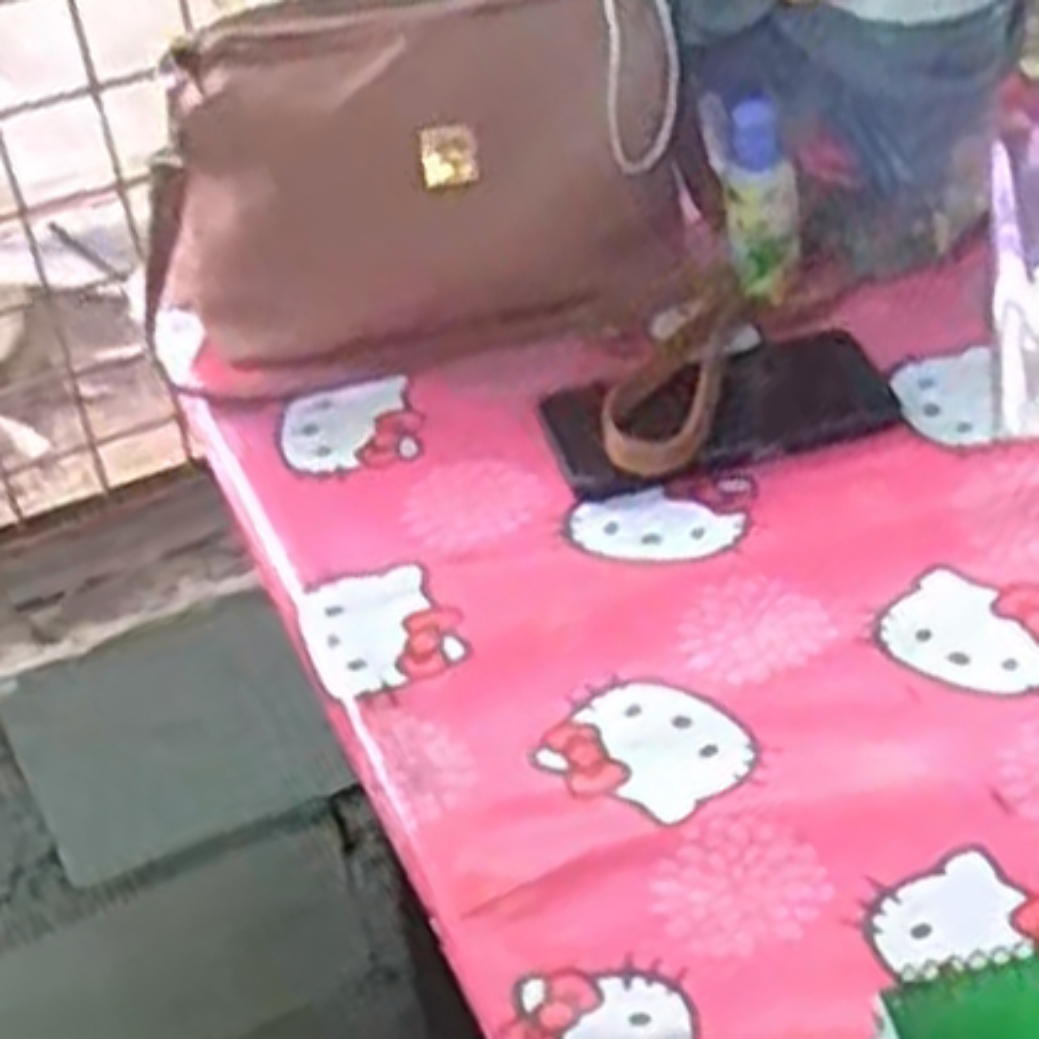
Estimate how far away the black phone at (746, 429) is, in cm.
88.4
